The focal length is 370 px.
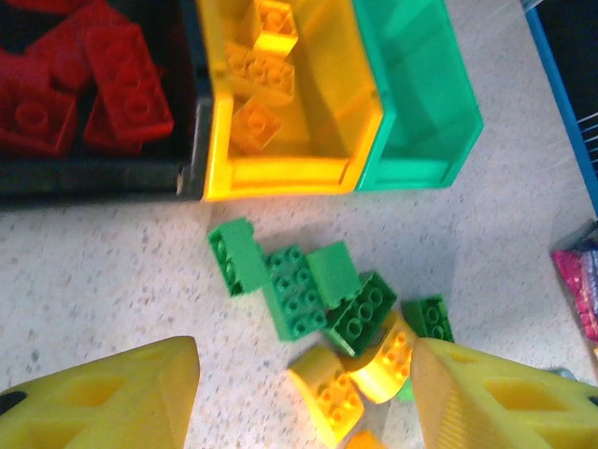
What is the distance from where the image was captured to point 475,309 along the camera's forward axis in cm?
37.1

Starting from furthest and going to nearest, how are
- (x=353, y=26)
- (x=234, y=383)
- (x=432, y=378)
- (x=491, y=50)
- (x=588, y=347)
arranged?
1. (x=491, y=50)
2. (x=588, y=347)
3. (x=353, y=26)
4. (x=234, y=383)
5. (x=432, y=378)

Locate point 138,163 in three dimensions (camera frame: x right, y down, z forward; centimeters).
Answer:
(-8.9, -3.4, 20.1)

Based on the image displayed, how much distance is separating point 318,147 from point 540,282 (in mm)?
336

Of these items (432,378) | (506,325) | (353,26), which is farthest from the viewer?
(506,325)

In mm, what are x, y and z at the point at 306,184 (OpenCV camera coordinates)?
(6, -28, 265)

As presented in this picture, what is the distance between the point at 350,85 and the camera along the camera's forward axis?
26.8 cm

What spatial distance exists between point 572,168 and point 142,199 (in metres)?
0.62

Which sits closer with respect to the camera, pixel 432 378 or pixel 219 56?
pixel 432 378

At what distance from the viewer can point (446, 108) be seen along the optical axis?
33.8cm

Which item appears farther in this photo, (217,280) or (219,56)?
(217,280)

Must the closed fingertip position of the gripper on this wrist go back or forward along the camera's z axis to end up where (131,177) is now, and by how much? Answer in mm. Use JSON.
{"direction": "forward", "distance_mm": 109}

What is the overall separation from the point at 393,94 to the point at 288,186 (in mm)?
200

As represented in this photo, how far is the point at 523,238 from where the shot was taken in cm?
44.5

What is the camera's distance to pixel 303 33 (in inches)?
12.33

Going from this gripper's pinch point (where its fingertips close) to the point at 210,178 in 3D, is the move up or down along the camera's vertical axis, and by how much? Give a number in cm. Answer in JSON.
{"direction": "up", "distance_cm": 6.2}

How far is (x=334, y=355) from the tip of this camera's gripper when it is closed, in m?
0.18

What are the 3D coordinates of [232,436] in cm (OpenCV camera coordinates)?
(-4.3, 13.6, 23.1)

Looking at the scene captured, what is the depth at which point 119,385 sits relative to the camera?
69mm

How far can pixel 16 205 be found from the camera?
180 mm

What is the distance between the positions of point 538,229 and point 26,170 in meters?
0.53

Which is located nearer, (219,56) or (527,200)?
(219,56)

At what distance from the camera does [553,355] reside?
0.41 m

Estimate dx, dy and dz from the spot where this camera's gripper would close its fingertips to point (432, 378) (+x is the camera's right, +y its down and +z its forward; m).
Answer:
(0.028, -0.001, -0.014)

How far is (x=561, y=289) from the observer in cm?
45.7

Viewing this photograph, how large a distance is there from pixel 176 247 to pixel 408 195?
231mm

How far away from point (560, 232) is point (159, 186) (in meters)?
0.52
